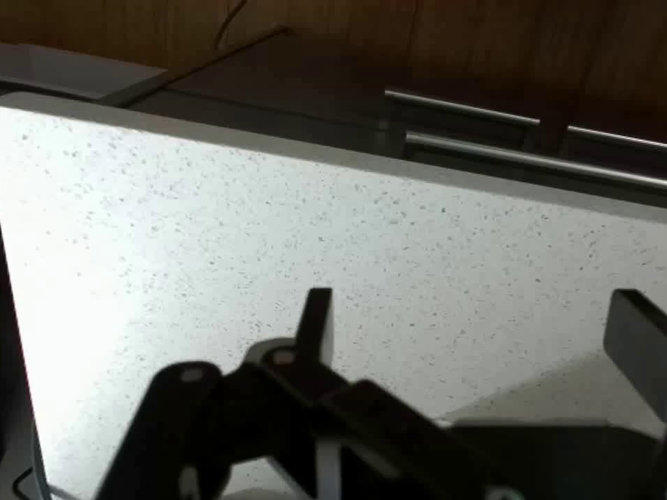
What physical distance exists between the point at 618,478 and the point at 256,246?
0.317 m

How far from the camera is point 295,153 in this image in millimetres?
348

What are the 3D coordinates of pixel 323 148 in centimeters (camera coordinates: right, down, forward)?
(-0.7, -7.2, 36.0)

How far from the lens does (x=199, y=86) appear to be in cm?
60.3

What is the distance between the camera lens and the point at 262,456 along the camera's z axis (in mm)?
118

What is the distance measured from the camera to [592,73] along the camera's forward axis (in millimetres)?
1113

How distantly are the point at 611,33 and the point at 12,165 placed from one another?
45.77 inches

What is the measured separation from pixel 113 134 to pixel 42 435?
0.997ft

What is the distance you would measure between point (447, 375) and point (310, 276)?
14.5 centimetres

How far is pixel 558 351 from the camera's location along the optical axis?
39.9 cm

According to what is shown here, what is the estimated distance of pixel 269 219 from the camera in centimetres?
36.6

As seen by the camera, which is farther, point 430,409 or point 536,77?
point 536,77

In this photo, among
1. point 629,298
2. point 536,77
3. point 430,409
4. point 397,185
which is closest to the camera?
point 629,298

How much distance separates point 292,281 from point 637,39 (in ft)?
3.565

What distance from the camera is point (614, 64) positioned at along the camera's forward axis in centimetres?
110.0

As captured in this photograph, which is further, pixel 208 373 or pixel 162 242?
pixel 162 242

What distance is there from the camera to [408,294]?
385 mm

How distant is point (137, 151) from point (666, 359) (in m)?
0.325

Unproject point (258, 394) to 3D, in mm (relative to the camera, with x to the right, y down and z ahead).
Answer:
(-16, 32, 113)

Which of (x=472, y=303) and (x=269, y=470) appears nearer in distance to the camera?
(x=472, y=303)

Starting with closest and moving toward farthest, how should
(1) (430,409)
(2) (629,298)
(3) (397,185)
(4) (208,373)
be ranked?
(4) (208,373)
(2) (629,298)
(3) (397,185)
(1) (430,409)

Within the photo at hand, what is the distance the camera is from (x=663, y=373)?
0.124m

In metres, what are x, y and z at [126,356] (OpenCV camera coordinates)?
(-0.169, 0.088, 0.435)
